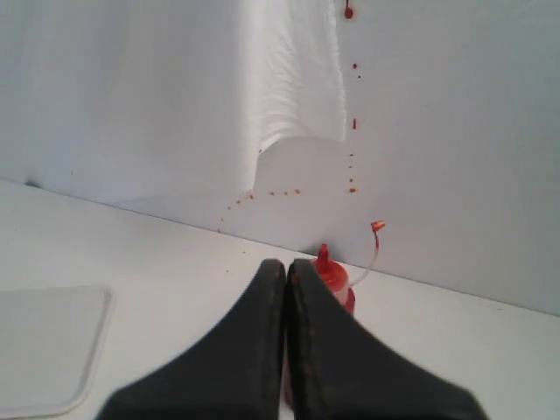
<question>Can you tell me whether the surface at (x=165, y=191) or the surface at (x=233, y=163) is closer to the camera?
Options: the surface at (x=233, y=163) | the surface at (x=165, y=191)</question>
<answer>the surface at (x=233, y=163)</answer>
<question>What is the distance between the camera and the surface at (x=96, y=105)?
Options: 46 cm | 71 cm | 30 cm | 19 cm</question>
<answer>71 cm</answer>
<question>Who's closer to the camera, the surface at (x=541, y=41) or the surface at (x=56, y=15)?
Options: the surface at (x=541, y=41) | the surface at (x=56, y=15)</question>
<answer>the surface at (x=541, y=41)</answer>
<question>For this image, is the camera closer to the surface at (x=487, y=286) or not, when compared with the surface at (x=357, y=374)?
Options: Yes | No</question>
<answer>No</answer>
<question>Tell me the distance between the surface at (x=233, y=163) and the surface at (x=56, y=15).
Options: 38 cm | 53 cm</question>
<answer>38 cm</answer>
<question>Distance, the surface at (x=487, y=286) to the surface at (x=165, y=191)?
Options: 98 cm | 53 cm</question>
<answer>53 cm</answer>
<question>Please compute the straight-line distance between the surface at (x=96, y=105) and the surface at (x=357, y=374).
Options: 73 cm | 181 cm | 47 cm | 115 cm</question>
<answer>73 cm</answer>
